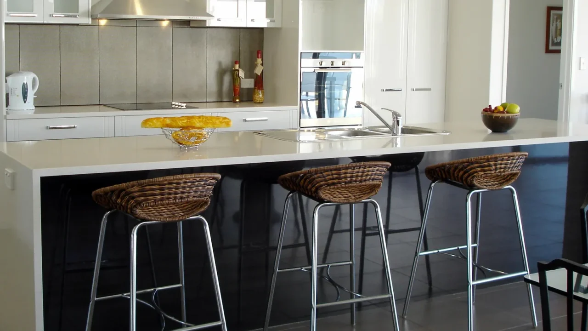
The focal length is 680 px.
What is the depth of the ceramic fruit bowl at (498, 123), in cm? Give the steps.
Edge pixels: (481, 115), (519, 117)
Actual size ≈ 20.5 cm
Apparent size = √((519 − 481)² + (117 − 115)²) = 38 px
Distance = focal length × actual size ÷ apparent size = 680 × 20.5 ÷ 38 = 366.8 cm
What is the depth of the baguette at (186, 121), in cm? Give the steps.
Edge pixels: (141, 122), (232, 122)
Actual size ≈ 38.3 cm
Apparent size = 232 − 141 = 91 px
Distance = focal length × actual size ÷ apparent size = 680 × 38.3 ÷ 91 = 286.2 cm
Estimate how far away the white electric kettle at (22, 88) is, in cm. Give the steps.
Edge pixels: (22, 71), (22, 110)
Actual size ≈ 25.8 cm
Apparent size = 110 − 71 = 39 px
Distance = focal length × actual size ÷ apparent size = 680 × 25.8 ÷ 39 = 449.8 cm
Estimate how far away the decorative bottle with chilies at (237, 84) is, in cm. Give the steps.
Edge pixels: (237, 60), (237, 103)
Actual size ≈ 34.9 cm
Apparent size = 103 − 60 = 43 px
Distance = focal length × actual size ÷ apparent size = 680 × 34.9 ÷ 43 = 551.9 cm
